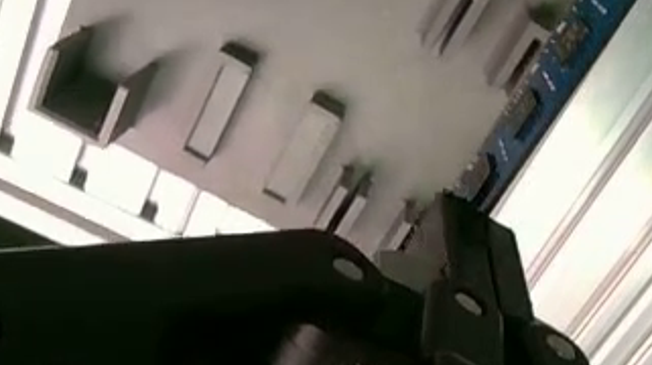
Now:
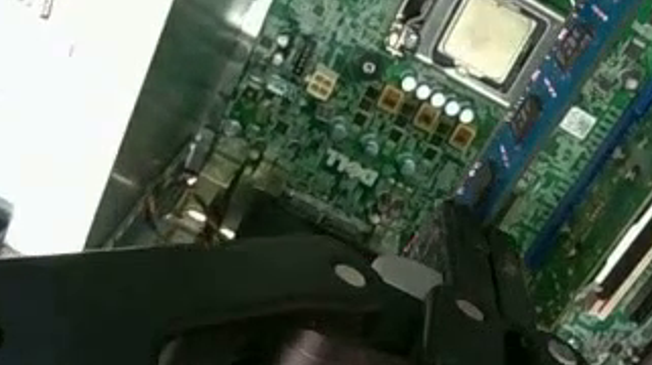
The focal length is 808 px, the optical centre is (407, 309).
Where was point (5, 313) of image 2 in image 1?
on the gripper
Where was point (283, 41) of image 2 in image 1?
out of view
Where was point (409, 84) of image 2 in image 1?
out of view
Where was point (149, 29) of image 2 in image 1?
out of view
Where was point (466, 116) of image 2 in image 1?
out of view
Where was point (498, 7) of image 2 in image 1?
out of view
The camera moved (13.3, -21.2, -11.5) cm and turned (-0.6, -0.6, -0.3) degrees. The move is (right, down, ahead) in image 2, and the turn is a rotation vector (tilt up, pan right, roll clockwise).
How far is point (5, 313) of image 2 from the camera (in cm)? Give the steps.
Match in image 1: it moves with the camera, so can't triangulate
Depth ~ 8.0 cm
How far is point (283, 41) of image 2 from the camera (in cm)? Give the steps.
Match in image 1: out of view, so can't triangulate
Depth ~ 35.1 cm
